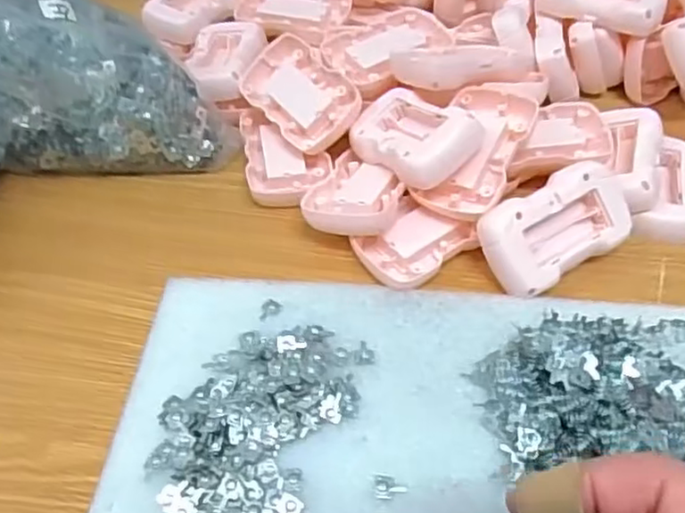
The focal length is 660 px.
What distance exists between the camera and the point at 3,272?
0.397 m

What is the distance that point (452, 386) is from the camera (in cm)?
33.1

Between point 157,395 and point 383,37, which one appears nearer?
point 157,395

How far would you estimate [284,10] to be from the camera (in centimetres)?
53.2

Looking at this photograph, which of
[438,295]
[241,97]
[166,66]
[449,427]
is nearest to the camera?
[449,427]

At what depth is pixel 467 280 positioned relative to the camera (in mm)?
382

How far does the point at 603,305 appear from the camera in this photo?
0.365 metres

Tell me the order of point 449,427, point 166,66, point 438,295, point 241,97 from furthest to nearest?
point 241,97 > point 166,66 > point 438,295 > point 449,427

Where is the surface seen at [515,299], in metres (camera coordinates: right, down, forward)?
(0.095, 0.024, 0.363)

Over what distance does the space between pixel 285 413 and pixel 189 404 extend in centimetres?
4.7

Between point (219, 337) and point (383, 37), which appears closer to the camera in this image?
point (219, 337)

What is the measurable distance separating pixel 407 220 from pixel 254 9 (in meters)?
0.255

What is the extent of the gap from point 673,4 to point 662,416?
13.26 inches

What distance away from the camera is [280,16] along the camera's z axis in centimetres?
52.7

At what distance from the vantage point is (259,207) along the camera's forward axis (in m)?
0.418

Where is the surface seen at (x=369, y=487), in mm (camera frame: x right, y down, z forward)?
(12, 104, 297)

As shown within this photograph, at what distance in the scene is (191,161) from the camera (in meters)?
0.435

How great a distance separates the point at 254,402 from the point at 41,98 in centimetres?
25.2

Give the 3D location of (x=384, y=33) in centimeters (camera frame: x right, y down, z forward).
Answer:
(3.0, -15.9, 47.1)

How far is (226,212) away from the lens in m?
0.415

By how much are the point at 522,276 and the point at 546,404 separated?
0.080 m

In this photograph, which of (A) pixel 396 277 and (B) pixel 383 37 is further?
(B) pixel 383 37

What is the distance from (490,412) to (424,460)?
0.129 feet
